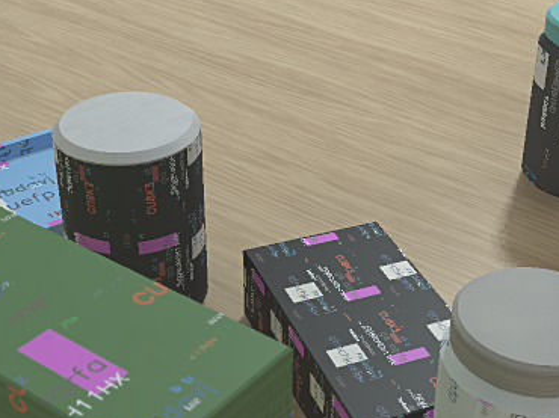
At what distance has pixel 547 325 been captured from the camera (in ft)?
1.294

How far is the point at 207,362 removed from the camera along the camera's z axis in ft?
0.908

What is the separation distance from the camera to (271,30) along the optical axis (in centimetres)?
93.1

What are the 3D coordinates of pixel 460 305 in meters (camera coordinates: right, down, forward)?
(0.067, 0.036, 0.405)

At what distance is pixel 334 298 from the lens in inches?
21.27

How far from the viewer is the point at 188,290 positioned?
582 millimetres

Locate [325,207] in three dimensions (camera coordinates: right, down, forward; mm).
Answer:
(29, -1, 693)

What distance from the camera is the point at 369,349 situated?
0.507m

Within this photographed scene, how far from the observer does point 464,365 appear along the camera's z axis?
0.395 metres

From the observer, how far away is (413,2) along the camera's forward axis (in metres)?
0.988

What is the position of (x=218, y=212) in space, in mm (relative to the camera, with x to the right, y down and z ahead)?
(-38, 2, 688)

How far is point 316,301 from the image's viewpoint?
538 millimetres
